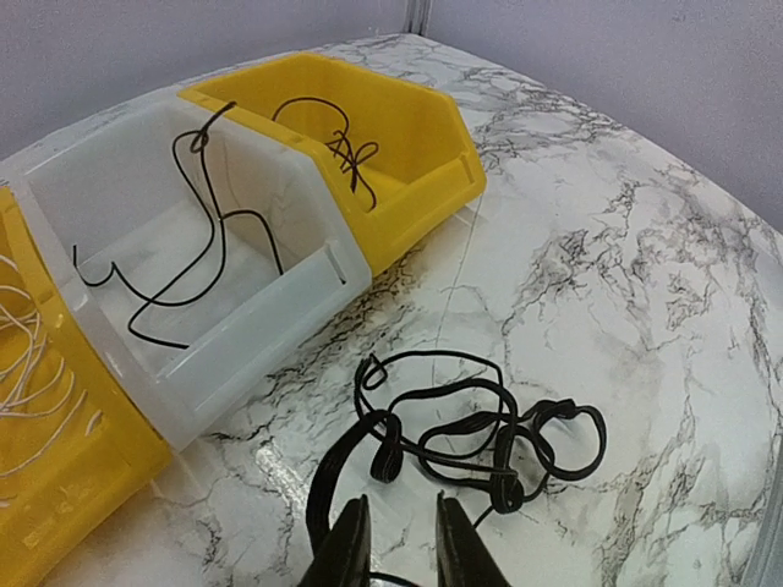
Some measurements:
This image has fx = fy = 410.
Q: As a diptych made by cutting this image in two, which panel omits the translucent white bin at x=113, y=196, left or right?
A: right
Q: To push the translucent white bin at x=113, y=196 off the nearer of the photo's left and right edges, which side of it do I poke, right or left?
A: right
